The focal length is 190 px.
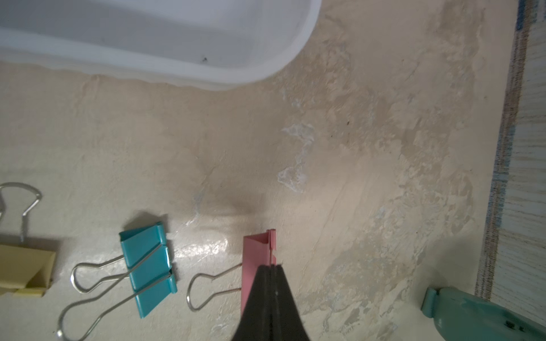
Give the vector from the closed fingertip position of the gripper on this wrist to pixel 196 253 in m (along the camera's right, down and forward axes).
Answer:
(-0.059, 0.012, 0.057)

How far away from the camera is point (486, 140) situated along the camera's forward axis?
26.1cm

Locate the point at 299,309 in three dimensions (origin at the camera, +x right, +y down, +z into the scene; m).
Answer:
(0.029, 0.130, 0.190)

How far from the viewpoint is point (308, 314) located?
195 millimetres

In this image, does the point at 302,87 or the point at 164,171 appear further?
the point at 302,87

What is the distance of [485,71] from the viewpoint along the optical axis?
0.245 meters

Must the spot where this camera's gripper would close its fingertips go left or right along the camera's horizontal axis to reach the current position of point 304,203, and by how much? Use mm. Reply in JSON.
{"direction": "right", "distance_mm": 31}

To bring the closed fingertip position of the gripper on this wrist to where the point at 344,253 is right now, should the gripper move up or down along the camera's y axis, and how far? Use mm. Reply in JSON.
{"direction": "down", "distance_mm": 33}

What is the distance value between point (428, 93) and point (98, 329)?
0.361 metres

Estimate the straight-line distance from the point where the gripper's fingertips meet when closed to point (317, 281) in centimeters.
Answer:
12.3

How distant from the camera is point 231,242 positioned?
16.0 cm

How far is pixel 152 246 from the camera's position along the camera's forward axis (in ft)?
0.429

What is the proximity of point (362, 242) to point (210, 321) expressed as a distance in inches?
6.46

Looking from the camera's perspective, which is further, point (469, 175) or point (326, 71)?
point (469, 175)

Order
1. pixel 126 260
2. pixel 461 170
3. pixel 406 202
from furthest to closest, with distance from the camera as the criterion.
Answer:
1. pixel 461 170
2. pixel 406 202
3. pixel 126 260

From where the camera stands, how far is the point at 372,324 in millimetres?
227

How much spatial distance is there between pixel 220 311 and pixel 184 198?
0.097 meters

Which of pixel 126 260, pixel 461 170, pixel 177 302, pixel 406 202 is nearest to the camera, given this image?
pixel 126 260

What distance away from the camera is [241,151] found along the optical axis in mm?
154

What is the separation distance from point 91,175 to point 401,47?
0.939ft

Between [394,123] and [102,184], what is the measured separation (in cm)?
26.0

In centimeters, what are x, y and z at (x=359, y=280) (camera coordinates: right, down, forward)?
(9.9, 11.6, 21.3)

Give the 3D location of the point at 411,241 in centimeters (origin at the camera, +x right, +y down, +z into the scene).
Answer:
(17.2, 8.2, 23.4)

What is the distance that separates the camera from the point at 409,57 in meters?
0.200

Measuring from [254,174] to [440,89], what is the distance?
23.7 centimetres

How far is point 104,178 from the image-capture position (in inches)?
4.98

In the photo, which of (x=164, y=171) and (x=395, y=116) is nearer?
(x=164, y=171)
